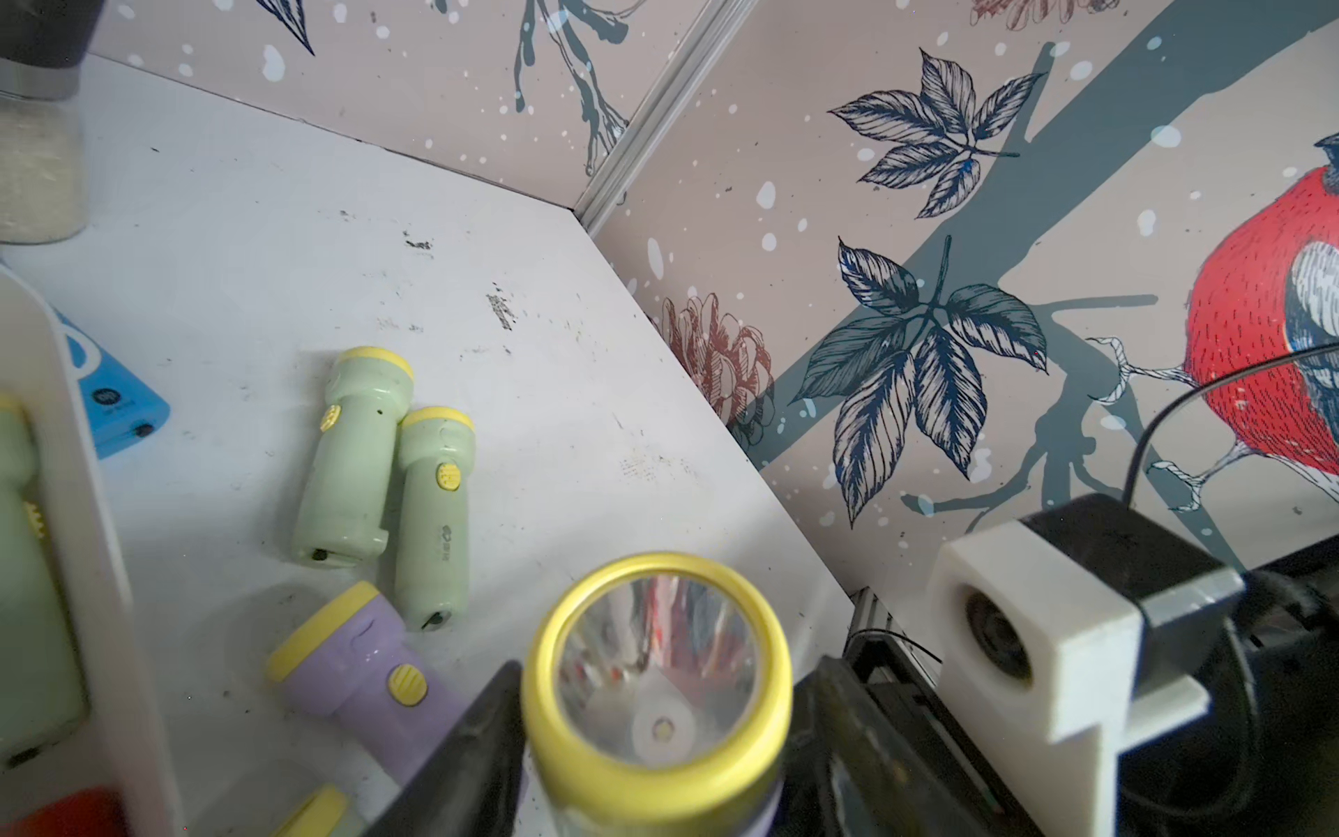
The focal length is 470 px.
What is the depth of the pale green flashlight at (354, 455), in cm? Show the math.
True size ≈ 12.2 cm
Edges: (336, 566), (373, 346)
Size in the image = √((373 - 336)² + (566 - 346)²) = 223 px
Depth = focal length · true size / size in the image = 470 · 12.2 / 223 = 25.7 cm
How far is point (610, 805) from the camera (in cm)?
6.2
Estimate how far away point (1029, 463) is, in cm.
56.8
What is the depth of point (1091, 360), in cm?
52.4
